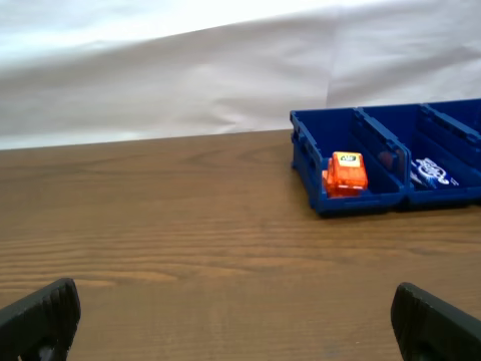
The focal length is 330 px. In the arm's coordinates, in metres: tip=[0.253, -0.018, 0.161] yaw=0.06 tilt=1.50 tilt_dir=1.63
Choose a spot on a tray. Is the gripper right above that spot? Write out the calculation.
Tray: at (317, 191)
Where the gripper would land: below the picture
Offset right in the picture ~ 0.083 m
Offset up in the picture ~ 0.263 m
Picture right, in the arm's axes = (cos(yaw), sin(yaw)) = (cos(0.06), sin(0.06)) = (0.998, 0.060)
Picture up, in the arm's axes = (-sin(yaw), cos(yaw)) = (-0.060, 0.998)
Move = offset right * picture right + offset up * picture up = 0.083 * (0.998, 0.060) + 0.263 * (-0.060, 0.998) = (0.067, 0.267) m
Goal = tip + move = (0.253, -0.018) + (0.067, 0.267) = (0.320, 0.249) m
Length of the move = sqrt(0.067**2 + 0.267**2) = 0.275 m
Lined up (within 0.02 m)? 0.275 >= 0.02, so no
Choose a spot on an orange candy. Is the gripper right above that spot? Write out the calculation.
Orange candy: at (346, 172)
Where the gripper would land: below the picture
Offset right in the picture ~ 0.121 m
Offset up in the picture ~ 0.289 m
Picture right, in the arm's axes = (cos(yaw), sin(yaw)) = (cos(0.06), sin(0.06)) = (0.998, 0.060)
Picture up, in the arm's axes = (-sin(yaw), cos(yaw)) = (-0.060, 0.998)
Move = offset right * picture right + offset up * picture up = 0.121 * (0.998, 0.060) + 0.289 * (-0.060, 0.998) = (0.103, 0.296) m
Goal = tip + move = (0.253, -0.018) + (0.103, 0.296) = (0.356, 0.278) m
Length of the move = sqrt(0.103**2 + 0.296**2) = 0.313 m
Lined up (within 0.02 m)? 0.313 >= 0.02, so no
